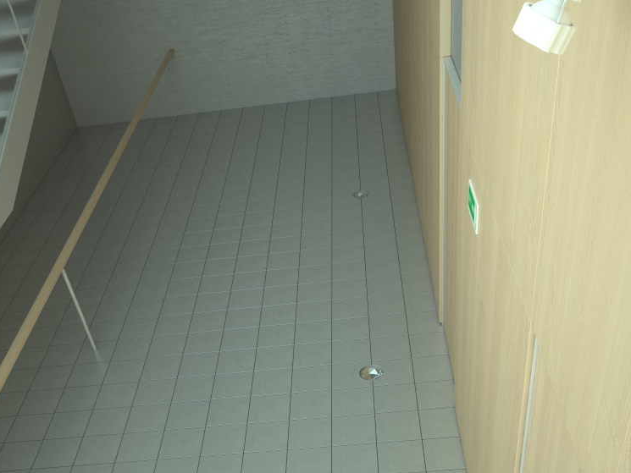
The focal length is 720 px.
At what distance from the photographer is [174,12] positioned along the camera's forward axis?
11024mm

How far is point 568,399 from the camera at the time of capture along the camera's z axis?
6.69 ft

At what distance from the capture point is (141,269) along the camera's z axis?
7655mm

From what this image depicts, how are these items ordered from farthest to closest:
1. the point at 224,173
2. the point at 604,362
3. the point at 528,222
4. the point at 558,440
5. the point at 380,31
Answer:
the point at 380,31, the point at 224,173, the point at 528,222, the point at 558,440, the point at 604,362

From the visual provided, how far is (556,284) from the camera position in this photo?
7.17 feet

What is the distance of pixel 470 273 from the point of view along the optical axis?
4.09 m

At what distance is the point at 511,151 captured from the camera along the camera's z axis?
2.85 metres

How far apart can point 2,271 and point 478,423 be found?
5934mm

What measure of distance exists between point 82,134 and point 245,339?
20.4 feet

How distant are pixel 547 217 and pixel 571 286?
0.33 m

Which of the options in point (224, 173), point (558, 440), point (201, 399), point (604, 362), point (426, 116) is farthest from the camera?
point (224, 173)

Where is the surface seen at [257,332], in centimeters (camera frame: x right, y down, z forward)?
(-51, 81, 638)

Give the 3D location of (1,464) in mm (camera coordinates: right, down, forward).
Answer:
(-2387, 1655, 5224)

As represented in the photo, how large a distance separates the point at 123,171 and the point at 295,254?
11.5ft

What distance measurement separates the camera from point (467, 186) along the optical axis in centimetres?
408

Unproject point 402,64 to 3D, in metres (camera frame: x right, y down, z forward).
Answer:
(1.02, -1.89, 9.43)

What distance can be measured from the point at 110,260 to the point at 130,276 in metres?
0.49

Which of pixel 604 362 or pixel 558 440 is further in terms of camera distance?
pixel 558 440

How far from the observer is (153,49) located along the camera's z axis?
11232 millimetres

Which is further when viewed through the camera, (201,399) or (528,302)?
(201,399)

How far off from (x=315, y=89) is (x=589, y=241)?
9793 mm

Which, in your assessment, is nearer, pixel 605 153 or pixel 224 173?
pixel 605 153

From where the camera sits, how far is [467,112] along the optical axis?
4.03 m
